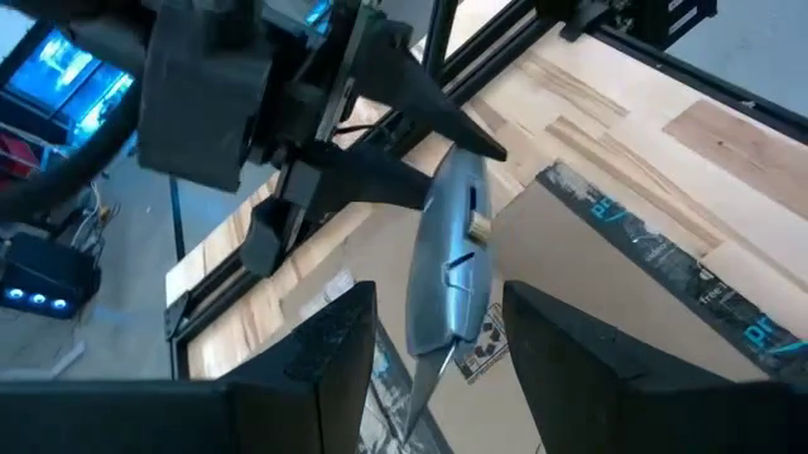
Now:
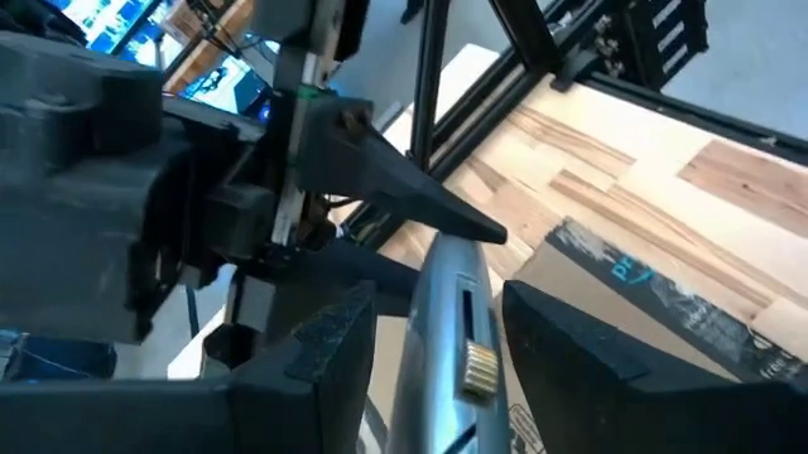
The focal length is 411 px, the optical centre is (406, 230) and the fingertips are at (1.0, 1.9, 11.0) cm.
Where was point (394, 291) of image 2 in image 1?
[412, 189]
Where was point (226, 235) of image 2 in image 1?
[292, 122]
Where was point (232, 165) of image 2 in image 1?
[300, 67]
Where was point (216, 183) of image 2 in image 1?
[288, 80]
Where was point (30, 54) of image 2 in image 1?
out of view
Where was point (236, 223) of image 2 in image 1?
[301, 115]
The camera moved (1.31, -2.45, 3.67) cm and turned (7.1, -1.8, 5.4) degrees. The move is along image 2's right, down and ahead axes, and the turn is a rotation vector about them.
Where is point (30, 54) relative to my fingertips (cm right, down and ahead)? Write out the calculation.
Same point in image 1: out of view, so can't triangulate
Estimated depth ≈ 9.6 cm
Right of the camera = (x - centre x) × depth / focal length = (30 - 406) × 9.6 / 411 = -8.8 cm
Down from the camera = (y - centre y) × depth / focal length = (54 - 230) × 9.6 / 411 = -4.1 cm
From the fingertips = (right, down, depth) - fingertips = (-8.8, -4.1, 9.6) - (1.0, 1.9, 11.0) = (-9.8, -6.0, -1.4) cm
Would the fingertips close on that exact spot? no
